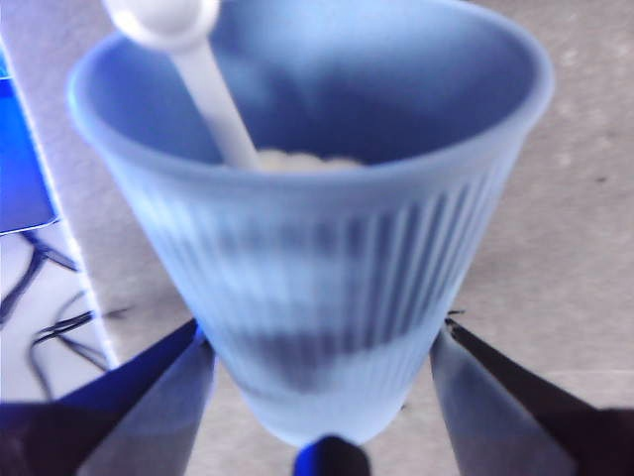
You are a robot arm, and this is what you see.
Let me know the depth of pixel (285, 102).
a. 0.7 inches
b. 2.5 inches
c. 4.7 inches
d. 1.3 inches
c
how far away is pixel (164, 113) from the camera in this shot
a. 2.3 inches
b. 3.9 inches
b
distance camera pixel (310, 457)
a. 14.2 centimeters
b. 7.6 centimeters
b
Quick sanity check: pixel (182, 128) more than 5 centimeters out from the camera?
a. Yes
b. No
a
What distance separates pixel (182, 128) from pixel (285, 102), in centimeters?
2.9 centimeters.
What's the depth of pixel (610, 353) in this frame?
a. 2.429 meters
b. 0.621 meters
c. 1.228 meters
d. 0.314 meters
d
